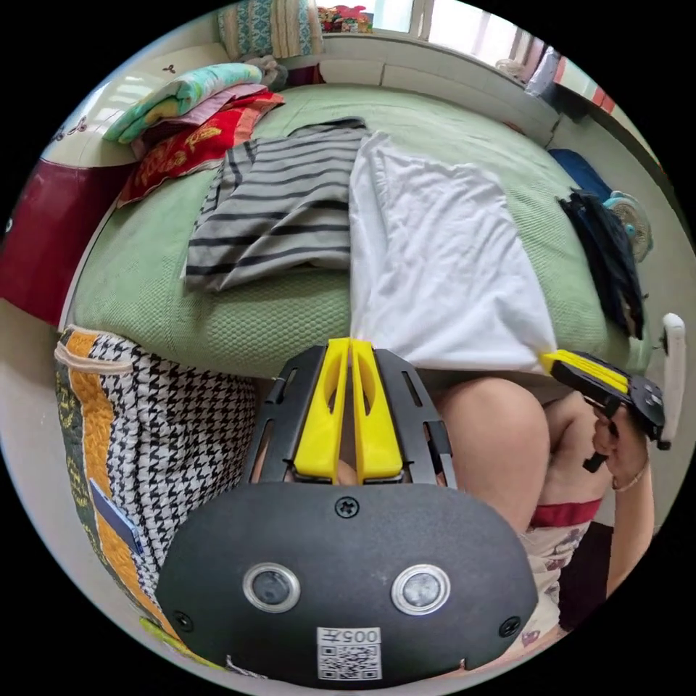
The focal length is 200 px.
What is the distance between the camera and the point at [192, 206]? 251 mm
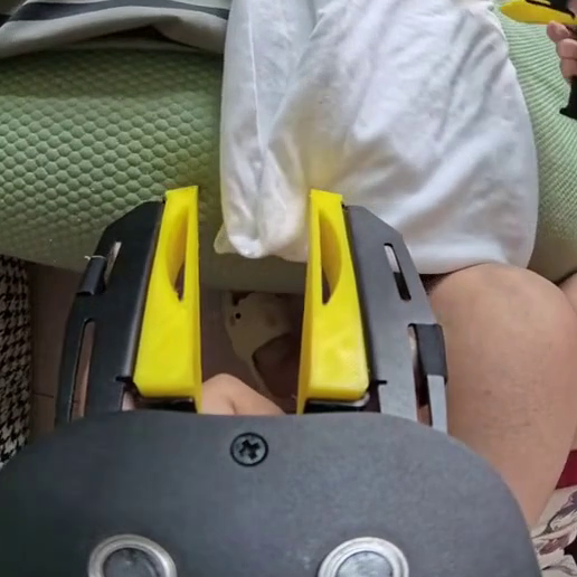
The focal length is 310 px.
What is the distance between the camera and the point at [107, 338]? 71 mm
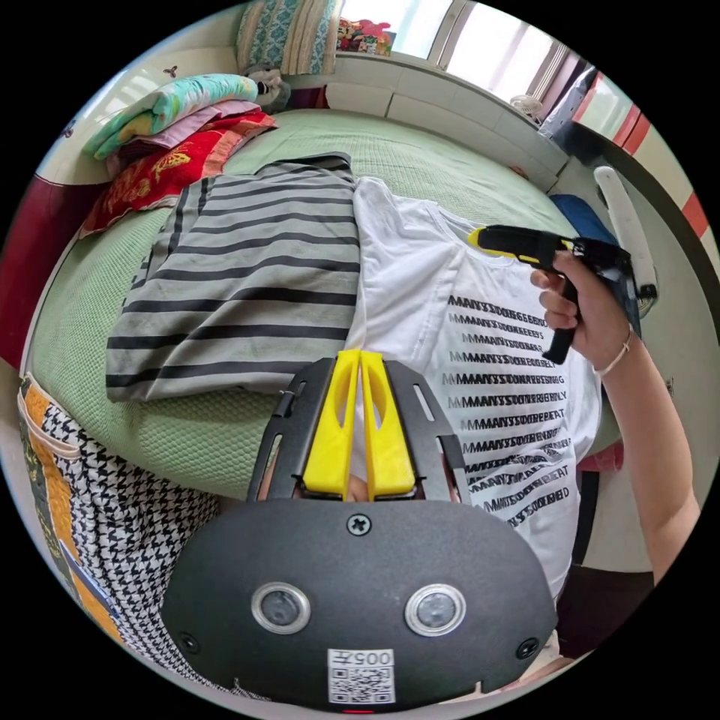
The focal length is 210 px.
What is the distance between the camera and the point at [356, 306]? 195 mm
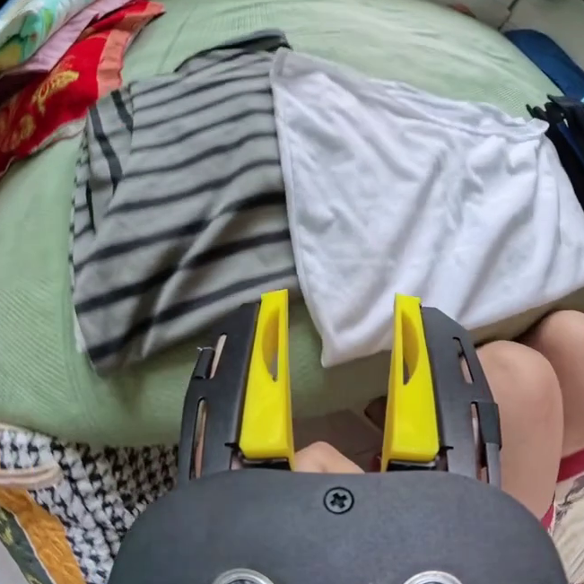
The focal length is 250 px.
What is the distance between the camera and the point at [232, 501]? 46 mm
